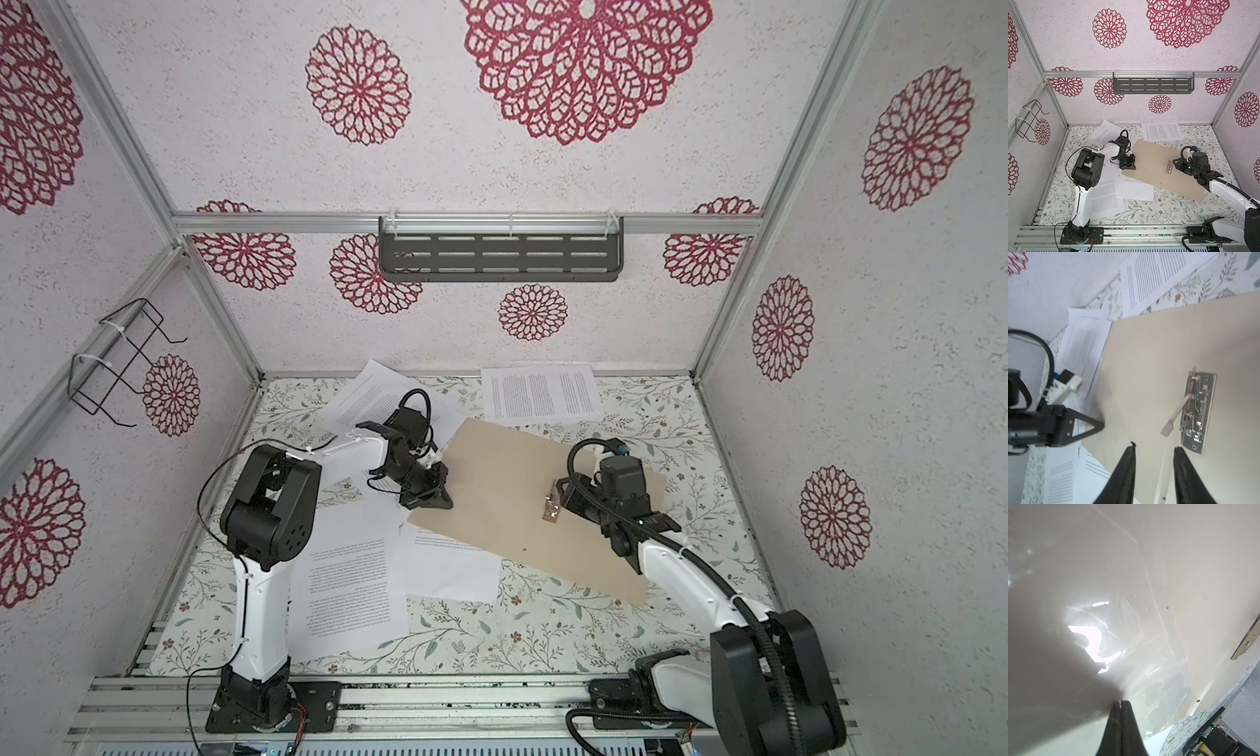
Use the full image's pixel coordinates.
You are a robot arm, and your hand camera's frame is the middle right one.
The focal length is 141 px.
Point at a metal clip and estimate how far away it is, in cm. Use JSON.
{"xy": [1199, 411], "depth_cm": 19.4}
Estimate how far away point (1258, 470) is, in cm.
14.6
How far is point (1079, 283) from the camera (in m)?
0.48
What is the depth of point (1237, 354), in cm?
17.9
